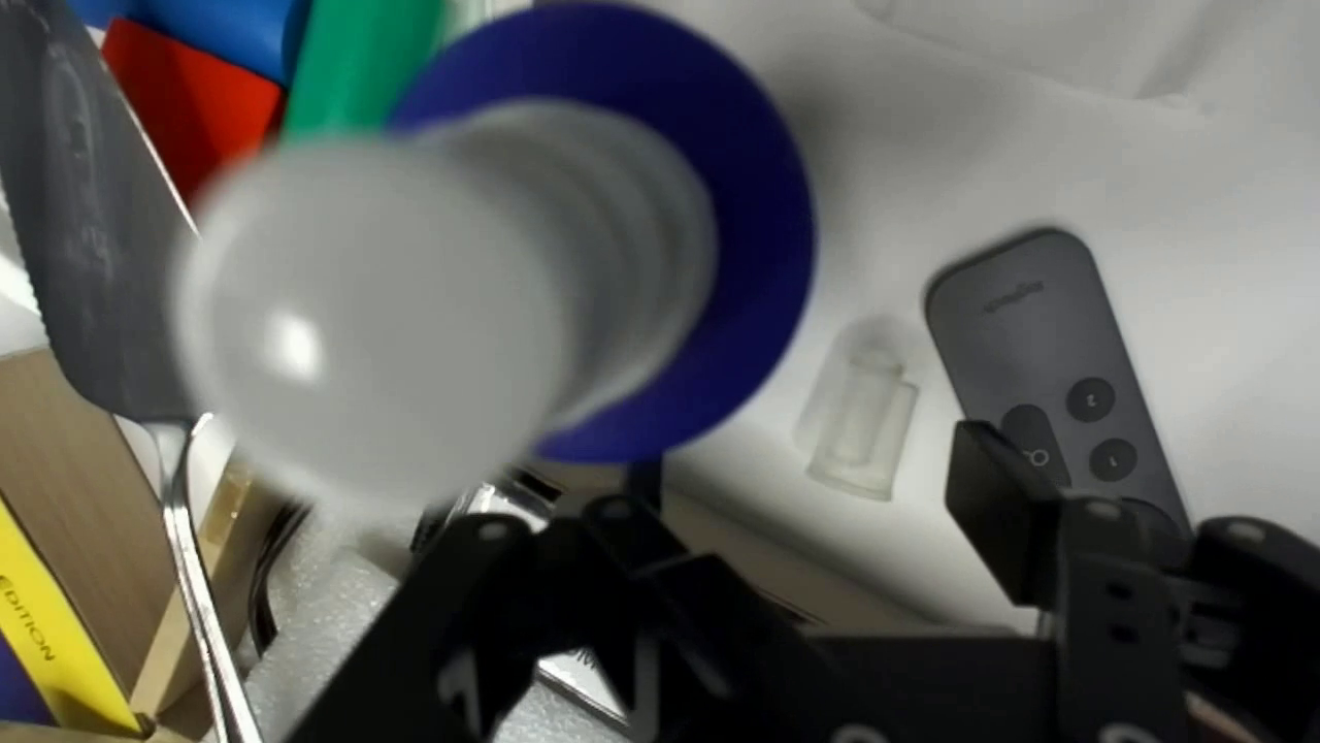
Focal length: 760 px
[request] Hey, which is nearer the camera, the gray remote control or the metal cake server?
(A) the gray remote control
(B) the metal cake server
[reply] B
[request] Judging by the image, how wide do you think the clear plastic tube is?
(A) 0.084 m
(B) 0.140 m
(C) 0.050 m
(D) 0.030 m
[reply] D
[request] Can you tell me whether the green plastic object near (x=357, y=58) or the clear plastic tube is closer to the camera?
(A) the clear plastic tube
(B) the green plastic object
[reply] B
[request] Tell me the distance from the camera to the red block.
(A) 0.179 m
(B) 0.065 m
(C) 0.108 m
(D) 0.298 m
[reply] A
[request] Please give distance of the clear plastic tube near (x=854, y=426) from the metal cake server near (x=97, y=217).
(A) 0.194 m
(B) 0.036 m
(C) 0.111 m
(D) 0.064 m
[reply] A
